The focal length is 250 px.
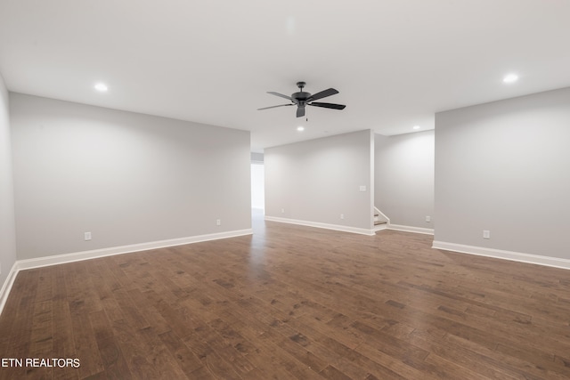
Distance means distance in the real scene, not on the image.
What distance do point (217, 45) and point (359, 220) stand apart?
5.36 metres

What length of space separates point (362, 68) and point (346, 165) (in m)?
3.98

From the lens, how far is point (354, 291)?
9.82 ft

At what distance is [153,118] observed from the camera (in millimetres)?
5133

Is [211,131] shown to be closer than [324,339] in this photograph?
No

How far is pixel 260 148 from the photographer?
951cm

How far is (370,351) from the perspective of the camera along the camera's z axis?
6.17ft

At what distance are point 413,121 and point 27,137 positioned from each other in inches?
282

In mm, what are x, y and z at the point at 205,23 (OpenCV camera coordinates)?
(-704, -1471, 2230)

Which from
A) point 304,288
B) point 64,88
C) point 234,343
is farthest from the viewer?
point 64,88

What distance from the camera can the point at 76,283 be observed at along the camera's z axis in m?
3.30

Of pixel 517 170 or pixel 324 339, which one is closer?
pixel 324 339

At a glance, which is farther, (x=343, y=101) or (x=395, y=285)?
(x=343, y=101)

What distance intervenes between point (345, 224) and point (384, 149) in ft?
8.29

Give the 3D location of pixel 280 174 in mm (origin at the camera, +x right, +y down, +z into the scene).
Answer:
(-170, -526, 8773)

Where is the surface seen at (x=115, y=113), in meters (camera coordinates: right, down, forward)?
(-3.14, -1.42, 4.68)

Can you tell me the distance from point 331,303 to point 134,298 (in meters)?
2.19

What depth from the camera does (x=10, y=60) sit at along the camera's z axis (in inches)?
112

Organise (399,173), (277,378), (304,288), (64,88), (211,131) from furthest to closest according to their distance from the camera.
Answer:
(399,173) > (211,131) > (64,88) > (304,288) > (277,378)

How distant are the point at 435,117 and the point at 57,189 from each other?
692cm

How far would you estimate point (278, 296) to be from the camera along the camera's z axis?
112 inches

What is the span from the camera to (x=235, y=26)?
7.44ft

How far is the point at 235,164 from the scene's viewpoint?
6402mm
